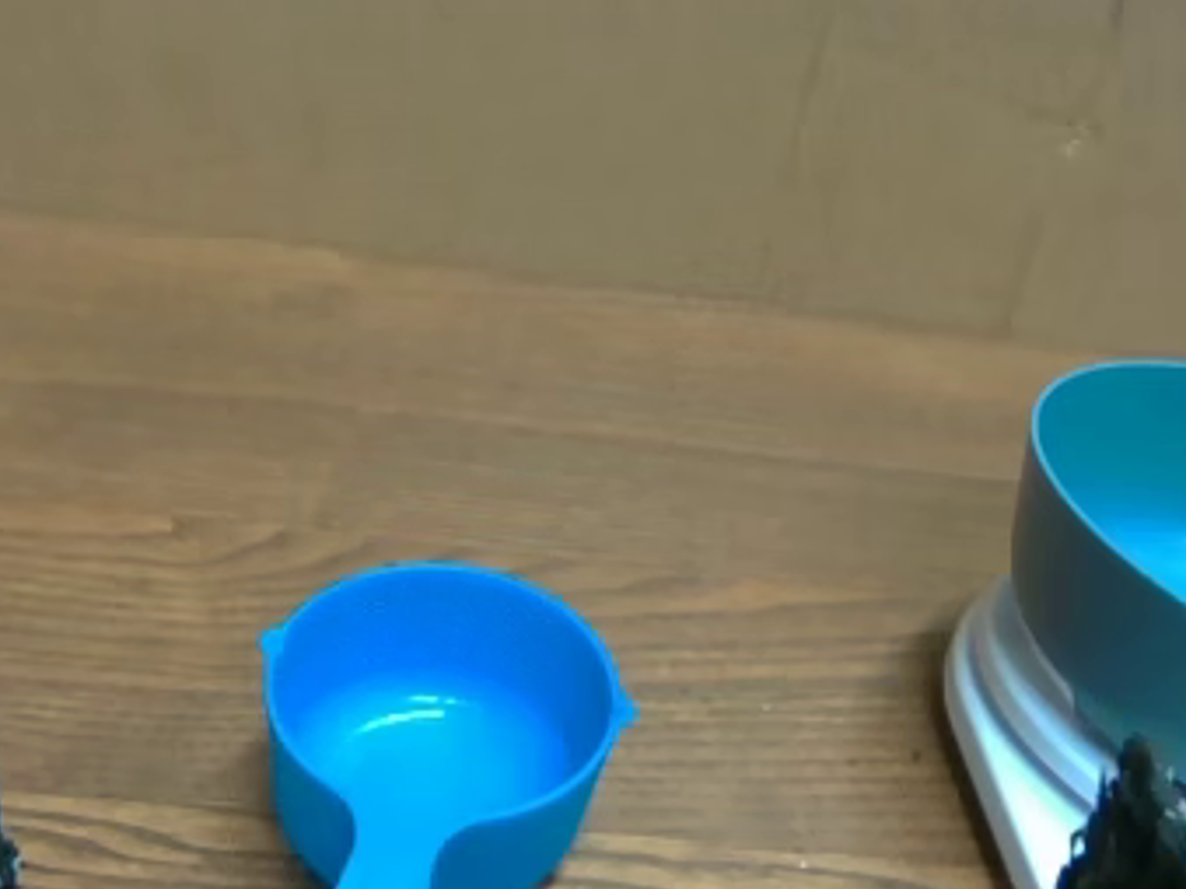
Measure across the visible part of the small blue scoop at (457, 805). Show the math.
True span: about 7.1 cm
Endpoints: (279, 807), (587, 805)
Span in pixels = sqrt((587 - 279)^2 + (807 - 805)^2) = 308 px
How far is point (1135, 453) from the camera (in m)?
0.374
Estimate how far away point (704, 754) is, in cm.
33.5
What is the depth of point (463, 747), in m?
0.311
